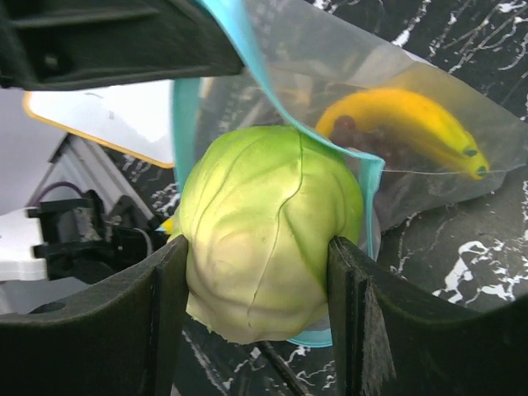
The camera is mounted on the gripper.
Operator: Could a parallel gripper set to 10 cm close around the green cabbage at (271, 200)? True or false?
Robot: true
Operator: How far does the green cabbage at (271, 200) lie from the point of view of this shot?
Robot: approximately 129 mm
